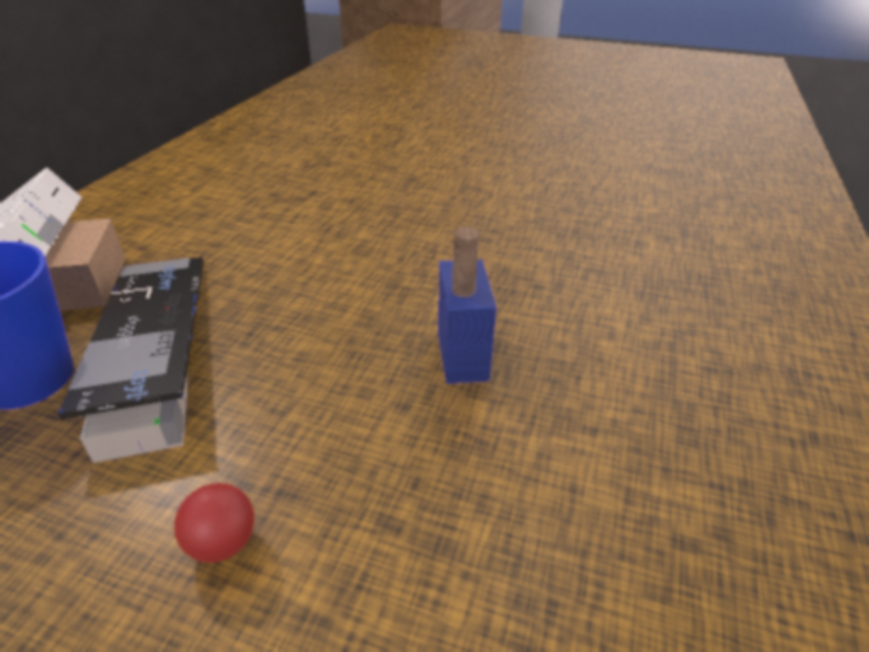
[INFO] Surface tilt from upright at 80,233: 90°
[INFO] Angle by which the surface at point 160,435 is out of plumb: 0°
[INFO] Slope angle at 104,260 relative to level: 90°
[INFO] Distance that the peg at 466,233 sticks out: 47 millimetres
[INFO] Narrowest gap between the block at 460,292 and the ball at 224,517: 168 millimetres
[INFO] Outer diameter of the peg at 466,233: 17 millimetres
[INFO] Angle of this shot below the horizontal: 39°
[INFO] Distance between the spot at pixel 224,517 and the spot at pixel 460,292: 208 millimetres
